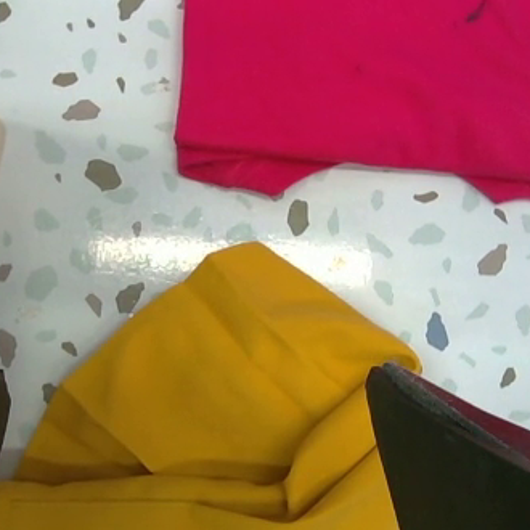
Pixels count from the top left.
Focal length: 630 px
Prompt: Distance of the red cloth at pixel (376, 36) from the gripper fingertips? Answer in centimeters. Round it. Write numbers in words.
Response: twenty-eight centimetres

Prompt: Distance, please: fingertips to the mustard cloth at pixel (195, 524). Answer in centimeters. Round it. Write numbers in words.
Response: eighteen centimetres

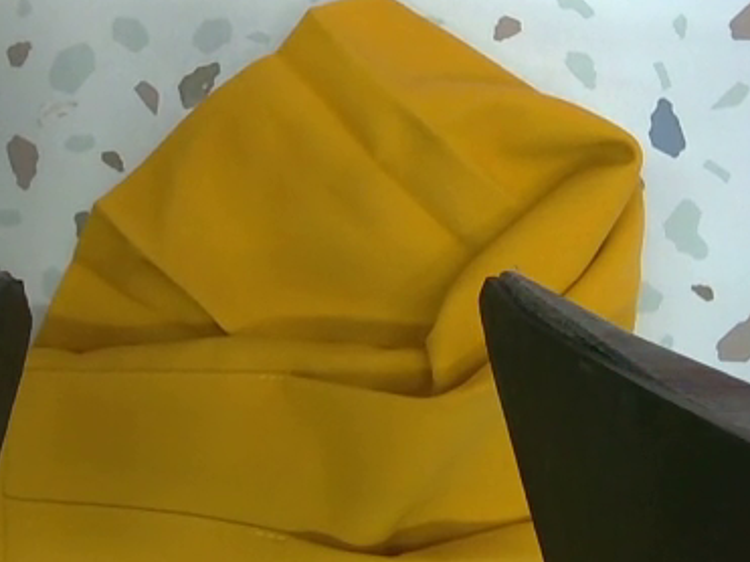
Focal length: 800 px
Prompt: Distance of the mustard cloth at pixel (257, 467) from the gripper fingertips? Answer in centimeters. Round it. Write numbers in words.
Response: twelve centimetres

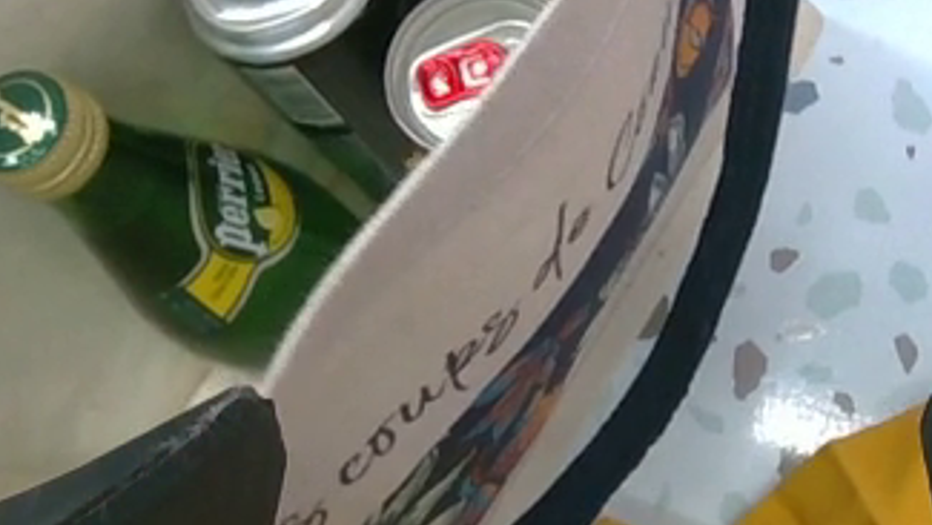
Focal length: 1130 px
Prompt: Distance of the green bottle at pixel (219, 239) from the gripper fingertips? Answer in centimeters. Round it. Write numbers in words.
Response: nineteen centimetres

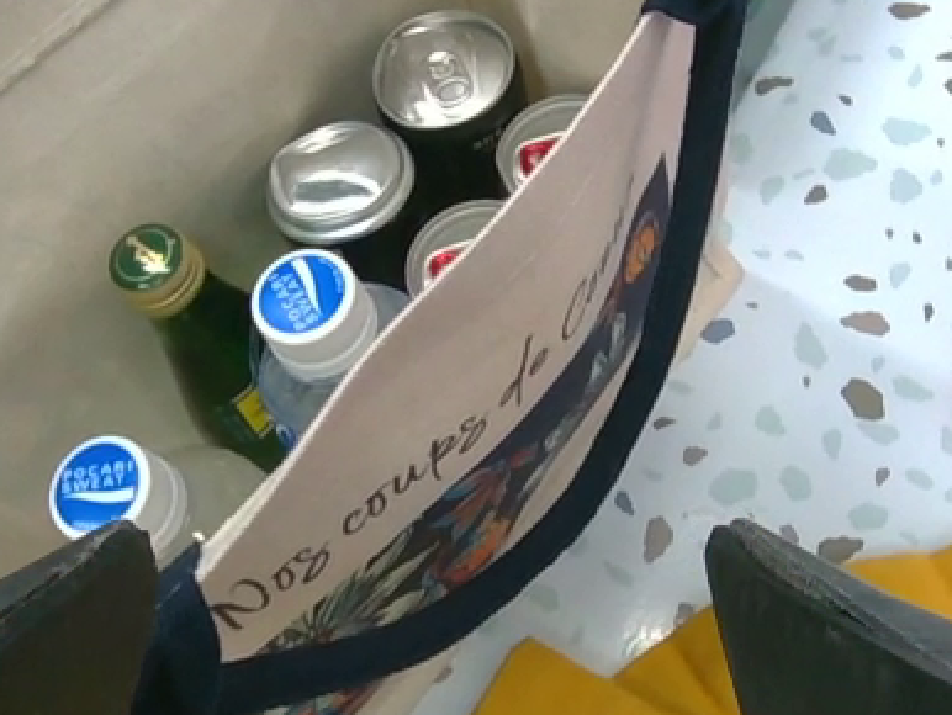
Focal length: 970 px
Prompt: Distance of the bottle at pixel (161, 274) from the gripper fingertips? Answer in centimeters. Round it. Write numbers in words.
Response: eighteen centimetres

